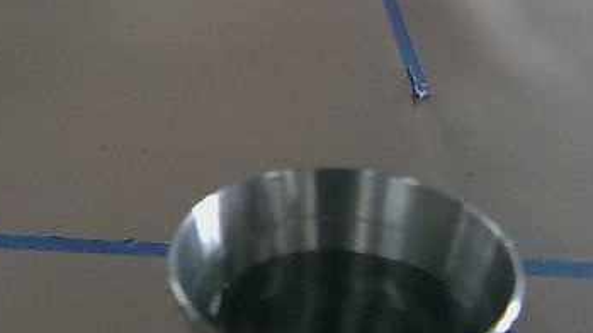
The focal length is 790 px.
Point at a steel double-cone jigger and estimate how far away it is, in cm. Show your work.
Pixel: (349, 298)
Endpoints: (191, 326), (510, 326)
Size in pixels = 510 − 191 = 319 px
True size ≈ 5.0 cm
Distance from the camera = focal length × true size ÷ size in pixels = 790 × 5.0 ÷ 319 = 12.4 cm
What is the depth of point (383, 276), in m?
0.13
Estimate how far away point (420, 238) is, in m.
0.13
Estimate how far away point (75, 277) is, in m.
0.30
